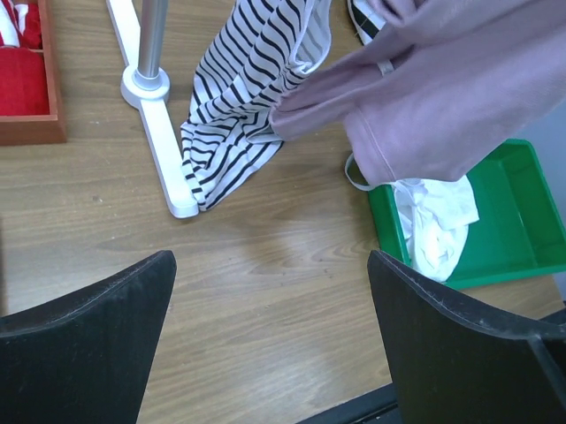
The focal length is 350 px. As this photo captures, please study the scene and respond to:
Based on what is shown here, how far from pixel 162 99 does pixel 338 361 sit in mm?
408

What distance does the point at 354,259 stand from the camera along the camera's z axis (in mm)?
503

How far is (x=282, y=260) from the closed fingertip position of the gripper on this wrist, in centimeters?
31.5

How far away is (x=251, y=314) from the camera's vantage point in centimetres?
42.5

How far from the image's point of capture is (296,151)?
0.525 meters

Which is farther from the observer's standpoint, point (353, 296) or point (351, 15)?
point (351, 15)

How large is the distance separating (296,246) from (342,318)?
4.52 inches

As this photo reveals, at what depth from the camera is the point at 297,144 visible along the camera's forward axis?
529 mm

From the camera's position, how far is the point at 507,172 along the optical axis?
2.246 ft

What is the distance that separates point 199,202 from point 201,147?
0.077 meters

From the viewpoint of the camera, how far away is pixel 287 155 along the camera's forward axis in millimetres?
517

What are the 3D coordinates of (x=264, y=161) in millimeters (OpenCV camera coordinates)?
(-29, -79, 496)

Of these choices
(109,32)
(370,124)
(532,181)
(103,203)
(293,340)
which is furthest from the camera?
(532,181)

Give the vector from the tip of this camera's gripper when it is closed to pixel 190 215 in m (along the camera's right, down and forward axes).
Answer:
(-0.107, -0.020, 0.265)

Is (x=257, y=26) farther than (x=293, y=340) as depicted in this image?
No

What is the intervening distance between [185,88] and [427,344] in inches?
19.18

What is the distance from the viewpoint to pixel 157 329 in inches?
5.15

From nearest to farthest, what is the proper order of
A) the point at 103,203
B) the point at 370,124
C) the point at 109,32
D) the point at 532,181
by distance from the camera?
the point at 370,124 < the point at 103,203 < the point at 109,32 < the point at 532,181

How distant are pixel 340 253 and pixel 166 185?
253mm

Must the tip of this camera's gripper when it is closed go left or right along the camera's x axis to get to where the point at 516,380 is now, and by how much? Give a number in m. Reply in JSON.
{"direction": "right", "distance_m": 0.044}

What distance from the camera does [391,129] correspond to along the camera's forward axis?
307 mm

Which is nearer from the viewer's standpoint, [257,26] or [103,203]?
[257,26]

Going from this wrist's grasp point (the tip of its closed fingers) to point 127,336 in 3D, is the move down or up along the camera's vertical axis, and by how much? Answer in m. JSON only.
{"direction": "down", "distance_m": 0.019}

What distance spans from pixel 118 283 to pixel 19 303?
1.083 ft

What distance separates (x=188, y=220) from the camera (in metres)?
0.433

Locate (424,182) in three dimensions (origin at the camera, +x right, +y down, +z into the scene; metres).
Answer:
(0.220, -0.053, 0.543)

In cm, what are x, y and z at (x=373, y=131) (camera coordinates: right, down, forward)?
(8.1, -7.8, 31.6)
